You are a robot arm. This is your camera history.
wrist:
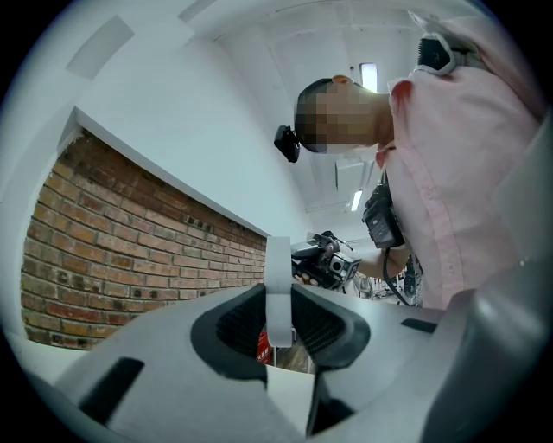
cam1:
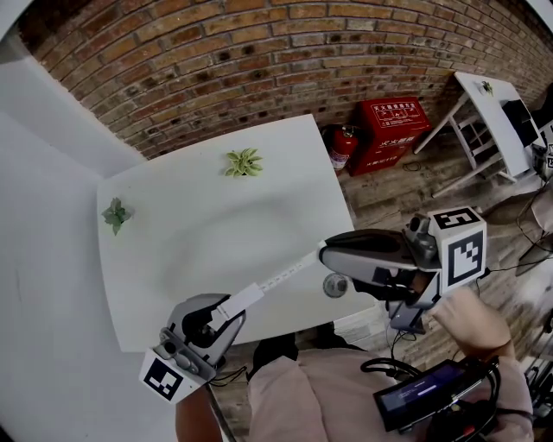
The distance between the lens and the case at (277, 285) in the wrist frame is 10.8 cm.
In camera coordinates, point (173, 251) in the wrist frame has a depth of 53.9 cm.
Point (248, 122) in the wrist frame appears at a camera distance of 115.5 cm.
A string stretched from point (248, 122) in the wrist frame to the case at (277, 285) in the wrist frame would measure 153.7 cm.
